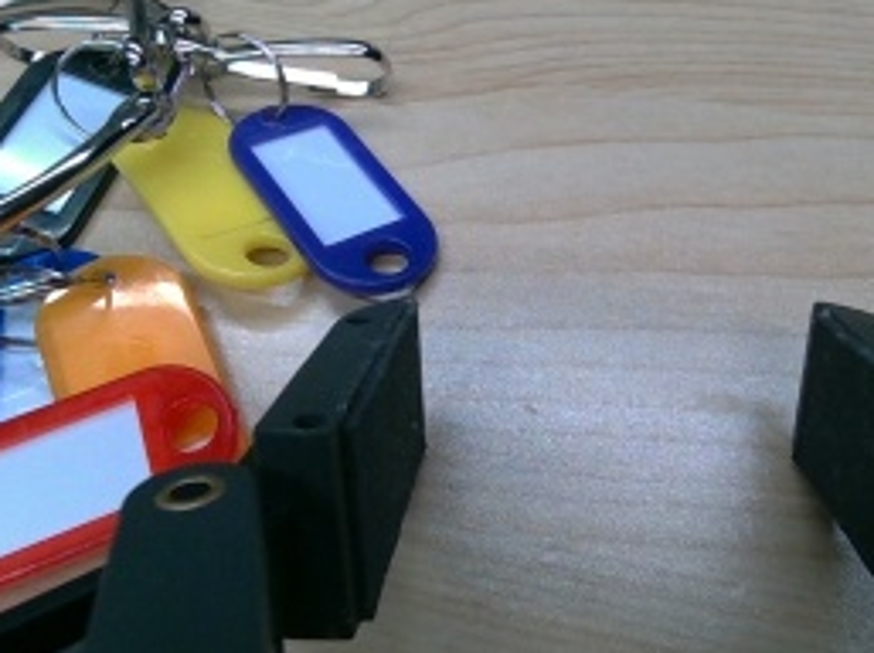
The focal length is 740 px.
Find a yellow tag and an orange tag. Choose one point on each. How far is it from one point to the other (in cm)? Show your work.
Yellow tag: pixel (205, 202), depth ≈ 12.1 cm
Orange tag: pixel (120, 324), depth ≈ 10.9 cm
Offset in the image plane ≈ 2.1 cm
Depth offset = 12.1 - 10.9 = 1.2 cm
Total distance = √(offset in the image plane² + depth offset²) = √(2.1² + 1.2²) = 2.4 cm
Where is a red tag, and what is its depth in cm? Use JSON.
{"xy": [49, 481], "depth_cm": 9.6}
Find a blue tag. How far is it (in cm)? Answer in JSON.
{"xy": [328, 202], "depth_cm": 12.3}
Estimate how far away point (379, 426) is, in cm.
7.5
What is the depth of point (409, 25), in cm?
15.2
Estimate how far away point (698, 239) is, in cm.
12.7
